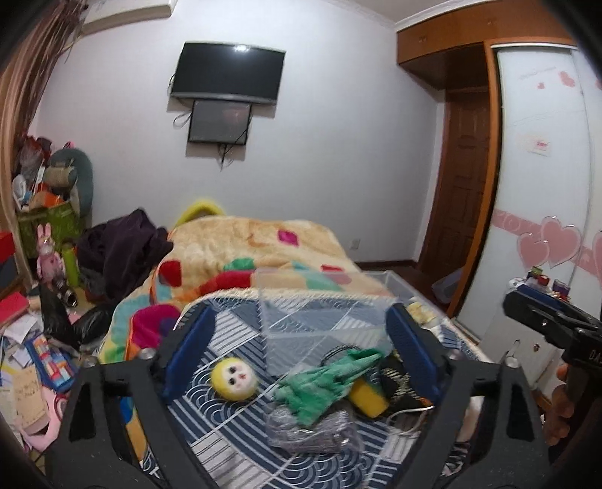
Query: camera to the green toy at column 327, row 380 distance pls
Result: 179 mm
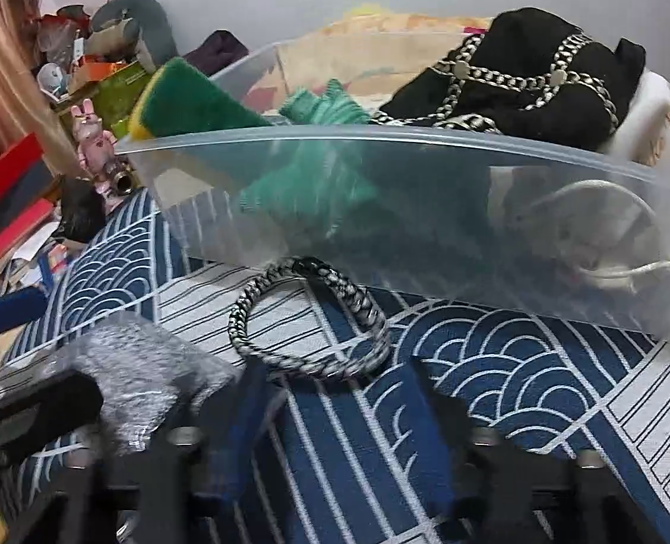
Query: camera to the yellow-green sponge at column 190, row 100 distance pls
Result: 126 mm
